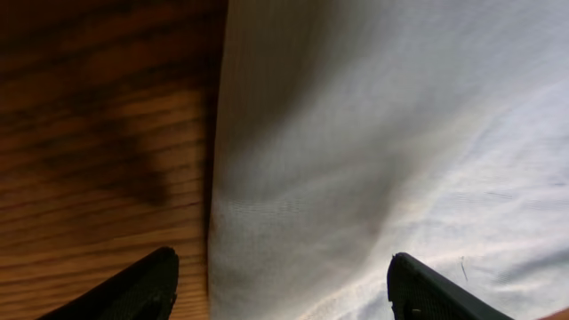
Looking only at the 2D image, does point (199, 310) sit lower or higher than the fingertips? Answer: Lower.
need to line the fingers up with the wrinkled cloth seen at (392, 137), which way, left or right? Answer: Right.
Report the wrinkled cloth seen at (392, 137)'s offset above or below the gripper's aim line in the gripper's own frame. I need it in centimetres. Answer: Up: 4.0 cm.
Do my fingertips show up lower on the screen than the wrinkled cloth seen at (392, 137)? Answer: Yes.
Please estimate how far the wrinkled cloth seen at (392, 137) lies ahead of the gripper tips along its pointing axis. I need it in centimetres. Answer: 1.2 cm.
